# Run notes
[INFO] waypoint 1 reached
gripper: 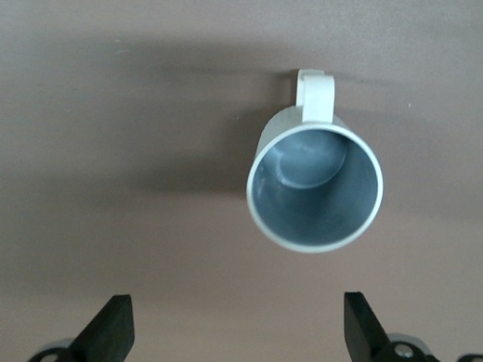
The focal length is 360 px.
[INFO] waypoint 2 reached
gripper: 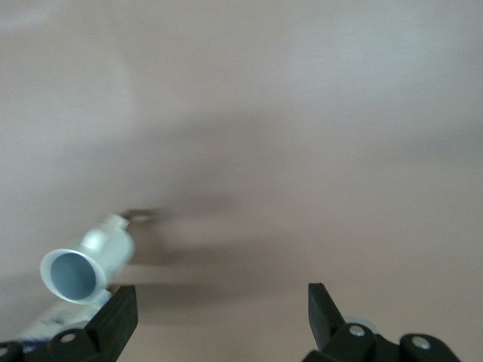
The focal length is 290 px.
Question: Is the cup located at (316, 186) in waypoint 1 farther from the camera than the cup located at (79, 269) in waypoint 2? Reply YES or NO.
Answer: NO

